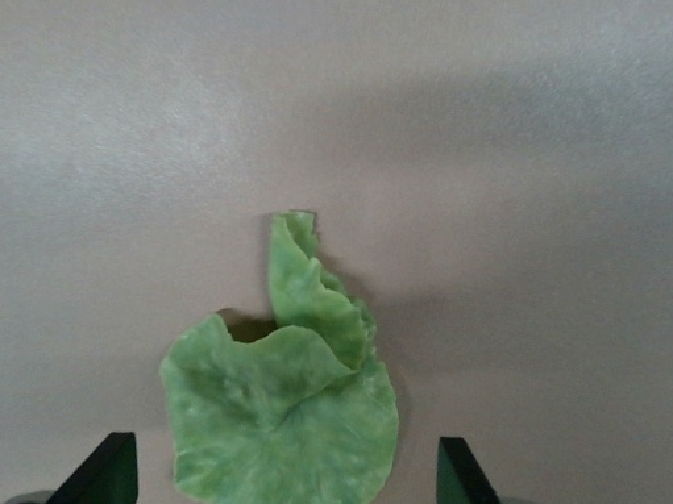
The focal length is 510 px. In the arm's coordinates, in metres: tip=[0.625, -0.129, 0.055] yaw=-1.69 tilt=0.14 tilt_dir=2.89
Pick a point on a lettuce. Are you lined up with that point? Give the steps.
Lettuce: at (283, 436)
Spot straight below the gripper: (296, 395)
Offset right in the picture ≈ -0.008 m
Offset up in the picture ≈ -0.027 m
Picture right, in the arm's axes = (cos(yaw), sin(yaw)) = (cos(-1.69), sin(-1.69)) = (-0.119, -0.993)
Picture up, in the arm's axes = (-sin(yaw), cos(yaw)) = (0.993, -0.119)
Move = offset right × picture right + offset up × picture up = -0.008 × (-0.119, -0.993) + (-0.027) × (0.993, -0.119) = (-0.026, 0.011) m
New position = tip + move = (0.625, -0.129) + (-0.026, 0.011) = (0.599, -0.118) m
Length of the move = √((-0.026)² + 0.011²) = 0.028 m
Lined up (within 0.02 m)? 0.028 ≥ 0.02, so no
